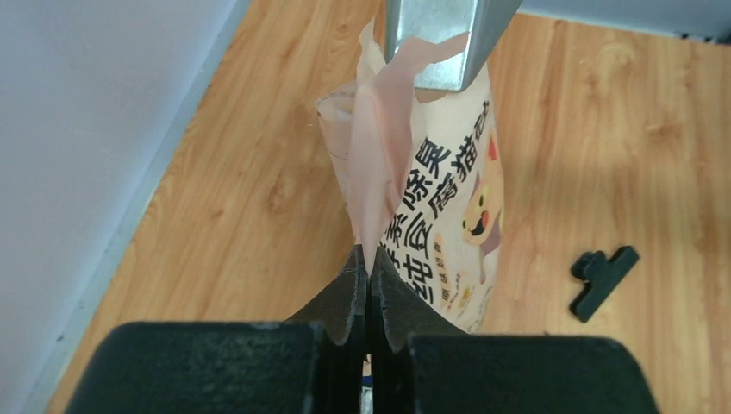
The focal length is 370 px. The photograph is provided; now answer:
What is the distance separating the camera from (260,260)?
1.385 feet

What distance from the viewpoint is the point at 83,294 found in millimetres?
429

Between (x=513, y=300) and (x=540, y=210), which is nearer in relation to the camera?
(x=513, y=300)

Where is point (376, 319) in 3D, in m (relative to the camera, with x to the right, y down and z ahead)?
(0.001, 0.023, 0.080)

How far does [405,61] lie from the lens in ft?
0.533

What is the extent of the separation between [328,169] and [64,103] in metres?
0.271

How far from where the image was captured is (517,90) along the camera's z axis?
487mm

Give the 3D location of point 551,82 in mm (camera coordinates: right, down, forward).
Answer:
(236, -169, 489)

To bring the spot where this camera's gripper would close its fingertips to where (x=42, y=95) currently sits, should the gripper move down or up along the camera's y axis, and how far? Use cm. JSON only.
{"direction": "up", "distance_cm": 12.3}

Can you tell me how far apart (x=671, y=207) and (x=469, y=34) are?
0.385 metres

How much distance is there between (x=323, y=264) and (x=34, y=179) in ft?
0.947

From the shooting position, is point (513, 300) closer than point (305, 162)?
Yes

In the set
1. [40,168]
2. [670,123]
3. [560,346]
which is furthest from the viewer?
[670,123]

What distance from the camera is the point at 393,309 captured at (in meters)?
0.086

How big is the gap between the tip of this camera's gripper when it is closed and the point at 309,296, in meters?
0.276

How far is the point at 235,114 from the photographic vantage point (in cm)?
49.1

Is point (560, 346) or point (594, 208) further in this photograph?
point (594, 208)

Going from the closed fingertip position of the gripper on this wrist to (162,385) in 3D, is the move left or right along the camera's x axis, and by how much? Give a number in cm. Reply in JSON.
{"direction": "left", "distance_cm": 1.6}

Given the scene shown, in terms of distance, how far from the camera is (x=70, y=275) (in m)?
0.412

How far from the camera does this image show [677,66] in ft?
1.609

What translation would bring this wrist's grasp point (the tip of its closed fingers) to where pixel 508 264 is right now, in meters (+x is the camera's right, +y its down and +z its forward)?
(0.151, 0.042, 0.259)

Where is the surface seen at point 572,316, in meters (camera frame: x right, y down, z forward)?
(0.210, 0.111, 0.387)

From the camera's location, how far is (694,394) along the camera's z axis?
1.175 ft

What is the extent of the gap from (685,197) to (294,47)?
530 mm

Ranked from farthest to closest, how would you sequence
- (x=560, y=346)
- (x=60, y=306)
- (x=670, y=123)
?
(x=670, y=123), (x=60, y=306), (x=560, y=346)

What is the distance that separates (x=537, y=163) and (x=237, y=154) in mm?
371

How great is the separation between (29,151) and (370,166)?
0.374 meters
